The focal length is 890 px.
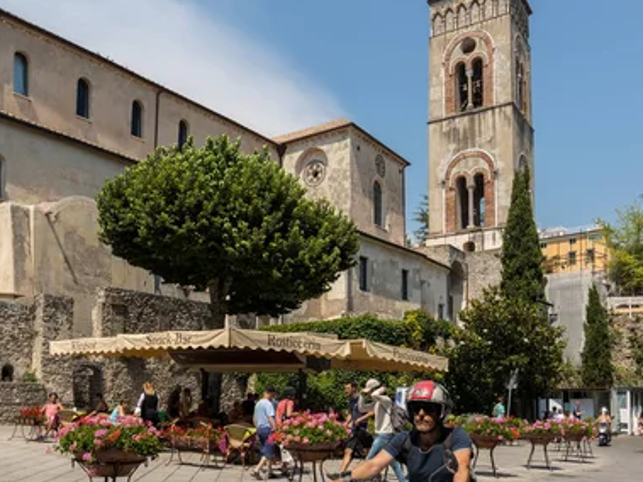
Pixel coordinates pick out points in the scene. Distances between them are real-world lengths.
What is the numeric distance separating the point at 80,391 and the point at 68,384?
0.68 meters

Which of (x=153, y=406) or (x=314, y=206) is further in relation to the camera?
(x=314, y=206)

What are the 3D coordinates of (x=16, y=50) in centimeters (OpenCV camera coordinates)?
(-1248, -781, 3583)

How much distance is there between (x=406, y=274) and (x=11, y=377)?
2866cm

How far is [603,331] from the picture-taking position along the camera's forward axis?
4255 cm

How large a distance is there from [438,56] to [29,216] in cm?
3956

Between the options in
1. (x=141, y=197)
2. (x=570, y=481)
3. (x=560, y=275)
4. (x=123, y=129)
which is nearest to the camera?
(x=570, y=481)

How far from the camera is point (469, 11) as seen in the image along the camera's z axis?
6337 cm

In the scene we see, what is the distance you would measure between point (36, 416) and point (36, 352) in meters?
7.44

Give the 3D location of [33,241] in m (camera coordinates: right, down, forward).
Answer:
(-10.28, 0.03, 31.35)

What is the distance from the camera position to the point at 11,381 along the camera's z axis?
2650 centimetres

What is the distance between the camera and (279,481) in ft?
48.7

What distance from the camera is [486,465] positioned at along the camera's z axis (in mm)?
19459

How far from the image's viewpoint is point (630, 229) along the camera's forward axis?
6002 cm

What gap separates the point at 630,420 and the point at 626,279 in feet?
56.2

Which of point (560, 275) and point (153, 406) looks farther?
point (560, 275)

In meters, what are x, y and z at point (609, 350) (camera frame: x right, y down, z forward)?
(13.51, 5.13, 42.93)

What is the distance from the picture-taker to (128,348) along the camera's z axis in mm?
18686

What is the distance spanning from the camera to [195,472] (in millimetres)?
15579

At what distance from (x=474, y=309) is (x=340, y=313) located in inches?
464

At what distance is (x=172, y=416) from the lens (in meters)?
20.7

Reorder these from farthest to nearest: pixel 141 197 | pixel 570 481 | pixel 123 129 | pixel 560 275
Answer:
pixel 560 275 > pixel 123 129 > pixel 141 197 > pixel 570 481
